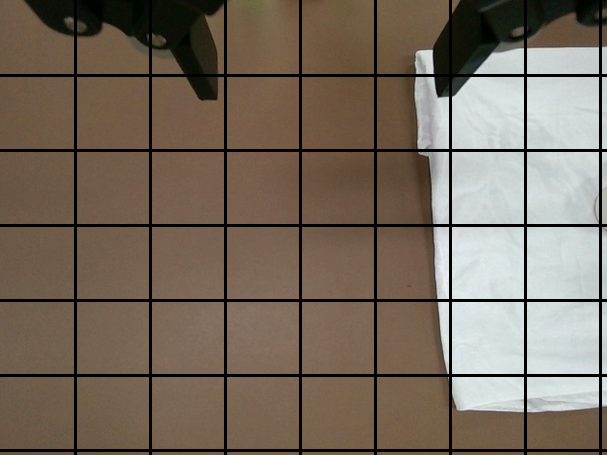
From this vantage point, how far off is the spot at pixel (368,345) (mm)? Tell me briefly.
The spot at pixel (368,345) sits 577 millimetres from the camera.
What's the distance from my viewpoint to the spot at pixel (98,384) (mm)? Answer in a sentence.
Seen from the camera, the spot at pixel (98,384) lies at a depth of 564 millimetres.
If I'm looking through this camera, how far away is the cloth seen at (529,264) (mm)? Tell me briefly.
The cloth seen at (529,264) sits 589 millimetres from the camera.
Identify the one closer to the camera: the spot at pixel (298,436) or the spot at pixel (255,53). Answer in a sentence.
Between the spot at pixel (298,436) and the spot at pixel (255,53), the one that comes first in depth is the spot at pixel (298,436).
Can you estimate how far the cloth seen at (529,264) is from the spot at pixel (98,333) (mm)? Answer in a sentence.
The direct distance between the spot at pixel (98,333) and the cloth seen at (529,264) works out to 700 millimetres.
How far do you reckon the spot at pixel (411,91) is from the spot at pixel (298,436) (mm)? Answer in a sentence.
The straight-line distance between the spot at pixel (411,91) and the spot at pixel (298,436) is 602 millimetres.
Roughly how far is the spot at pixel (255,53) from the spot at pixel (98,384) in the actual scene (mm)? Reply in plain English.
Straight-line distance, the spot at pixel (255,53) to the spot at pixel (98,384): 610 millimetres.
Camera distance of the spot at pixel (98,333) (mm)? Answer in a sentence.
From the lens, the spot at pixel (98,333) is about 576 millimetres away.
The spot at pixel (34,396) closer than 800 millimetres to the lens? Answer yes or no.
yes
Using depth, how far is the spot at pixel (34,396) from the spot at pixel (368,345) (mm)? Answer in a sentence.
A straight line from the spot at pixel (34,396) to the spot at pixel (368,345) would be 522 millimetres long.
